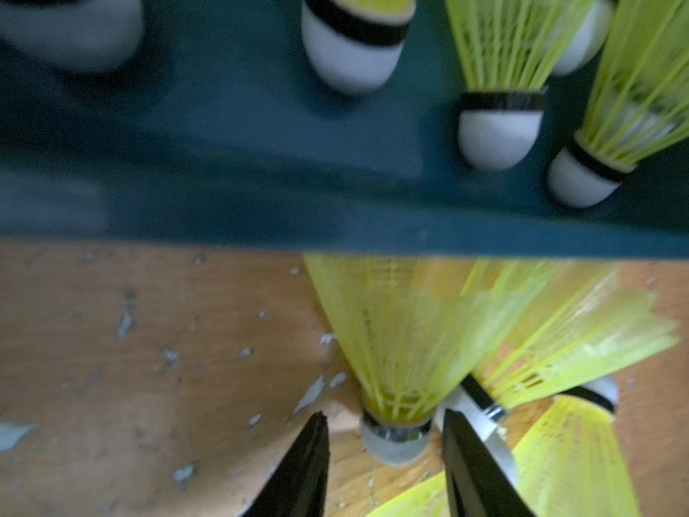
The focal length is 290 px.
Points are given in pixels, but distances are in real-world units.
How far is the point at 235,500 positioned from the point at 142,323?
0.203 ft

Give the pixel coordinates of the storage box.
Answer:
(361,224)

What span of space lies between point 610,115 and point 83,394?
0.179m

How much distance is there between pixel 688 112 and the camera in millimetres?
76

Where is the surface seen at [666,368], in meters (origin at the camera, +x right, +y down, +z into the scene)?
(0.246, 0.079, 0.192)

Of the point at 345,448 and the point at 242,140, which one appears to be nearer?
the point at 242,140

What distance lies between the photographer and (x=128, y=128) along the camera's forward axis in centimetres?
7.3

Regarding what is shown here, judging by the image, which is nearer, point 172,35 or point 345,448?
point 172,35

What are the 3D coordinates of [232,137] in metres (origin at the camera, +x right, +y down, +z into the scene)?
(-0.028, -0.029, 0.079)

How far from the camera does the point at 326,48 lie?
0.068 metres

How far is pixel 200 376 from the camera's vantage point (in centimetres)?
9.0

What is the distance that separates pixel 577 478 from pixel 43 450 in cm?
18.6

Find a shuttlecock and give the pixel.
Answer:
[400,358]

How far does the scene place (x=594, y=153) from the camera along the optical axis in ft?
0.321

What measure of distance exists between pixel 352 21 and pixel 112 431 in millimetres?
114

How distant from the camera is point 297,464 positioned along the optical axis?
2.97 inches

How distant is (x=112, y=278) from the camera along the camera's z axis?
81 millimetres

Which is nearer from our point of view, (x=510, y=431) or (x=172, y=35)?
(x=172, y=35)

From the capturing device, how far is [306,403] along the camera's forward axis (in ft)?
0.332
